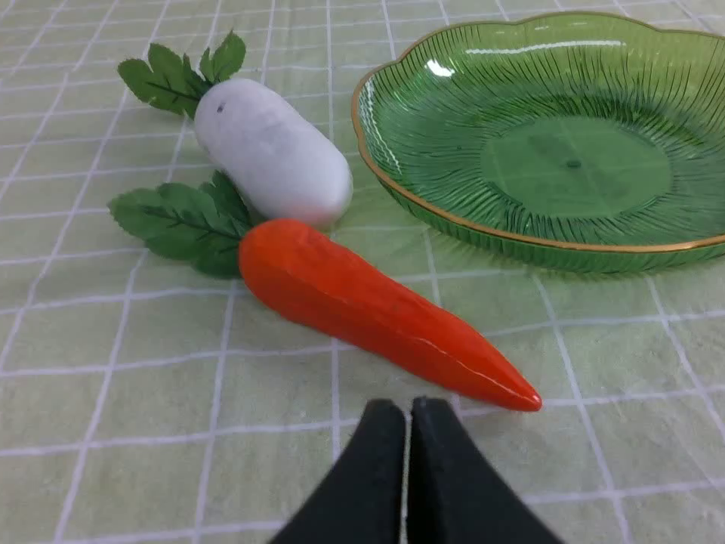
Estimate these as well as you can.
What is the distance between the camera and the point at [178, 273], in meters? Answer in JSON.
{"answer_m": 0.341}
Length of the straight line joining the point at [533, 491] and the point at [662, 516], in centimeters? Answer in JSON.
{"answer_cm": 4.3}
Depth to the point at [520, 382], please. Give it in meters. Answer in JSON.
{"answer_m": 0.255}
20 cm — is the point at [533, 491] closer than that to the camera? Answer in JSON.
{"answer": false}
